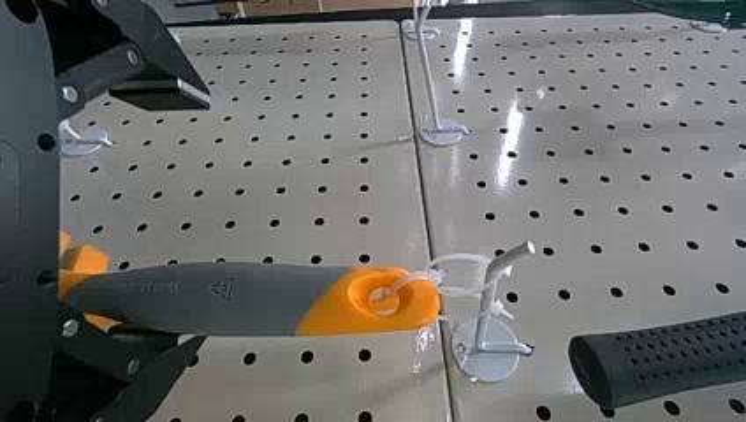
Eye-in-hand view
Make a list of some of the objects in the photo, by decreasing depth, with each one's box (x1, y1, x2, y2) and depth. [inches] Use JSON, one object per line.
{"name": "white metal peg hook", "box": [413, 0, 470, 146], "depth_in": 11.7}
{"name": "white metal peg hook", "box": [58, 120, 114, 158], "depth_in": 11.5}
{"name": "white metal peg hook", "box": [452, 241, 535, 382], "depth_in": 7.4}
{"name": "black perforated handle", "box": [568, 313, 746, 408], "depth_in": 5.0}
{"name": "orange and gray tool handle", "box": [63, 262, 440, 336], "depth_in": 4.4}

